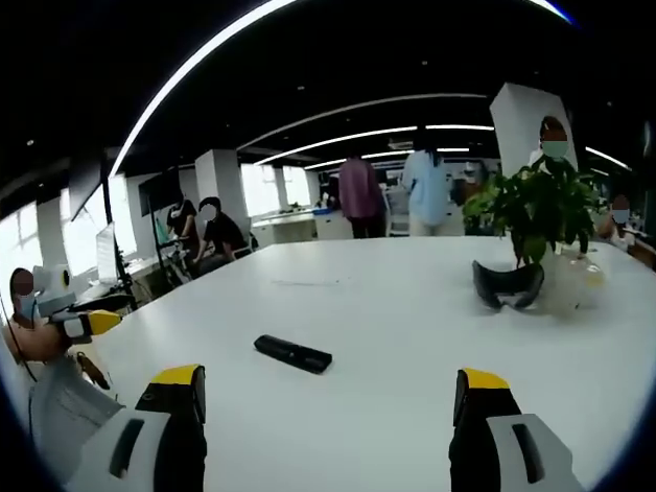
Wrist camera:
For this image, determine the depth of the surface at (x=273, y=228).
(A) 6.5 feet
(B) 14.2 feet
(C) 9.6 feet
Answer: C
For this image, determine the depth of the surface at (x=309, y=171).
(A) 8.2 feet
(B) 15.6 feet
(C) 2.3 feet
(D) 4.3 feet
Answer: B
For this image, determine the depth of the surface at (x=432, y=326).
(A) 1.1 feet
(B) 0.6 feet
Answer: A
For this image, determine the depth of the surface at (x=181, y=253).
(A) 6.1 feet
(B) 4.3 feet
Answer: A
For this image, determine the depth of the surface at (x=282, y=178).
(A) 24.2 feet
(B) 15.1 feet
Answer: B
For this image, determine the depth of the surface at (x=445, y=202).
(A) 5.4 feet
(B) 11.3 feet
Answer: A
